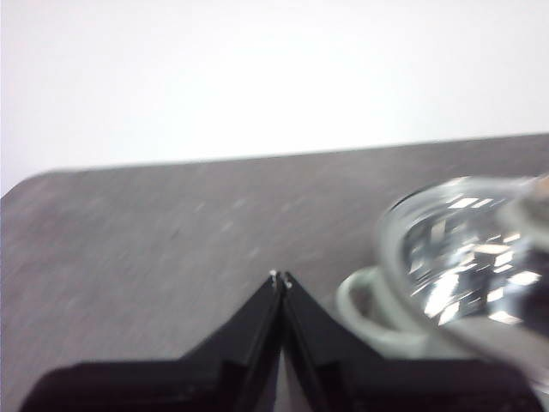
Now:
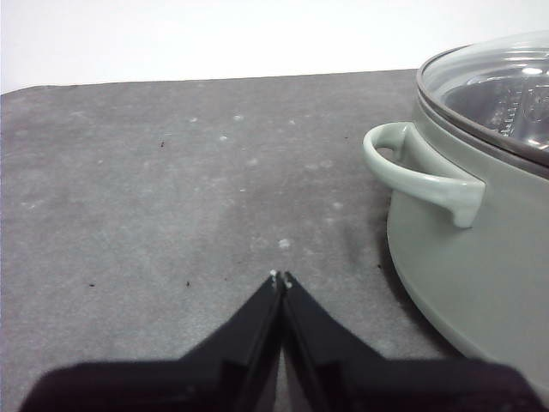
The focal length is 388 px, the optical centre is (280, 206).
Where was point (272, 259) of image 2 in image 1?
hidden
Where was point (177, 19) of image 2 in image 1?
[183, 111]
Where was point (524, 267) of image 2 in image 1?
hidden
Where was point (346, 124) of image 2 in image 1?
[334, 209]
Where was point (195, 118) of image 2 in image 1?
[201, 205]
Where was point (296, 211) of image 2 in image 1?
hidden
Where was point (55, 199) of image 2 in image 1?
[85, 298]
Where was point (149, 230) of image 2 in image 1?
[169, 328]
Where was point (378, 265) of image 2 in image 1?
hidden
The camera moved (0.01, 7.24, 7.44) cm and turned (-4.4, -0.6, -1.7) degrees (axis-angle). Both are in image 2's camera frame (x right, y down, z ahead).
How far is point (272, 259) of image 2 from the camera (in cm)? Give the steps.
Same point in image 1: hidden, so can't triangulate
Depth by eye ≈ 31.0 cm
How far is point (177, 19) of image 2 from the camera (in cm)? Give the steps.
Same point in image 1: (183, 111)
Lens distortion: small
With the camera's turn undone = (183, 111) rotated by (4.4, 0.6, 1.7) degrees = (189, 76)
Parallax in y = 76 - 19 = 57 px
Pixels from centre = 76 - 206 = -130 px
Depth = (focal length * move down - pixels from centre * move ahead) / parallax = (388 * 7.24 - (-130) * 7.44) / 57 = (2809.12 - (-967.2)) / 57 = 3776.32 / 57 = 66.3 cm
